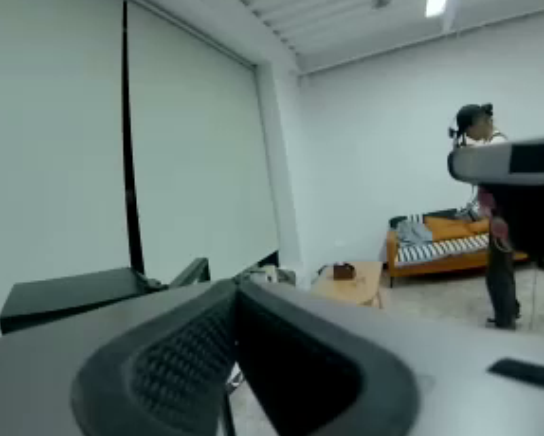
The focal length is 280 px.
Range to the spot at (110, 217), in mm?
Looking through the camera, the spot at (110, 217) is about 1298 millimeters away.
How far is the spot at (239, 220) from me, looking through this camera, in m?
The spot at (239, 220) sits 2.375 meters from the camera.
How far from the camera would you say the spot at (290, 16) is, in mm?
The depth of the spot at (290, 16) is 2453 millimeters.
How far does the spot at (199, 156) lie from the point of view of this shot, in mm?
From where the picture was taken, the spot at (199, 156) is about 1933 millimeters away.
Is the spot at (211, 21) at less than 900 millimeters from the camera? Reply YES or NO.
NO
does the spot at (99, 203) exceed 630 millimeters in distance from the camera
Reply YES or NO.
YES
